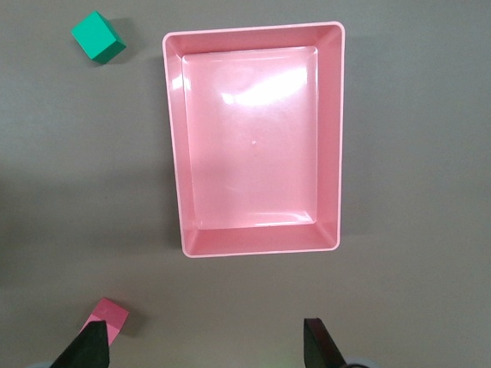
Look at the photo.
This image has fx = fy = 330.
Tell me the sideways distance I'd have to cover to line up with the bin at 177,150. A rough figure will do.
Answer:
For the bin at 177,150: 6 centimeters to the left.
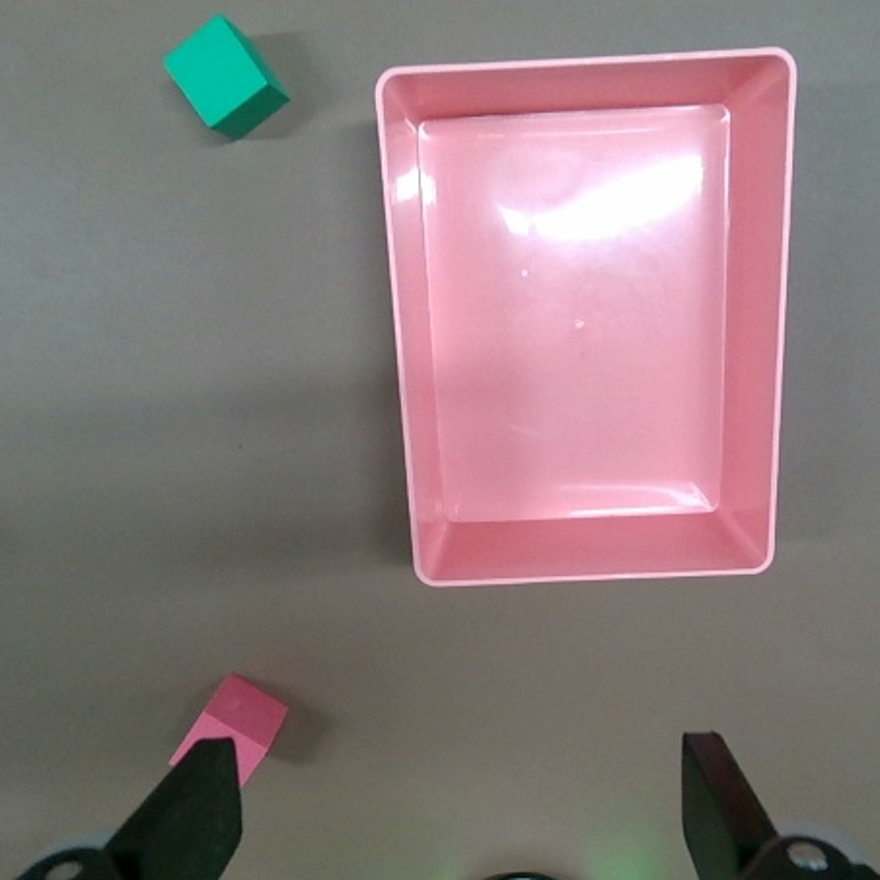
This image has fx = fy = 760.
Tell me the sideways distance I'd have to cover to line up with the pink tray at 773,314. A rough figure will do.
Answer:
For the pink tray at 773,314: 18 centimeters to the right.
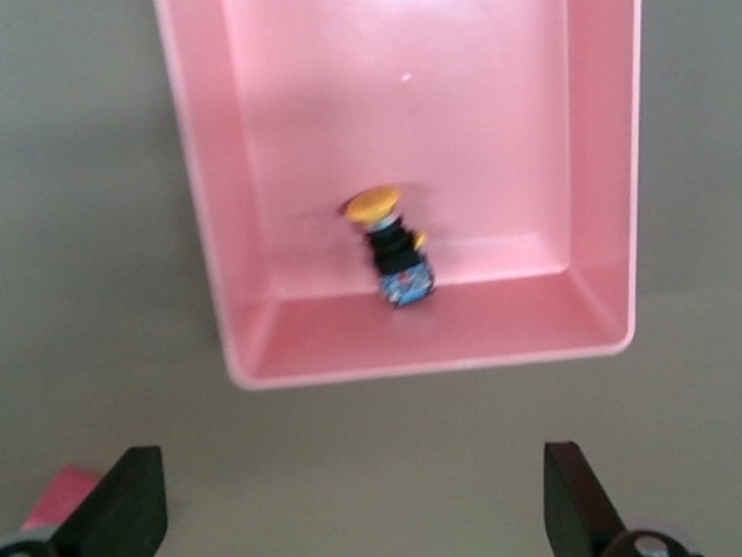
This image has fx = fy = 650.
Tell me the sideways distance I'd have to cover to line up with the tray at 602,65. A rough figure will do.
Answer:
For the tray at 602,65: 13 centimeters to the right.
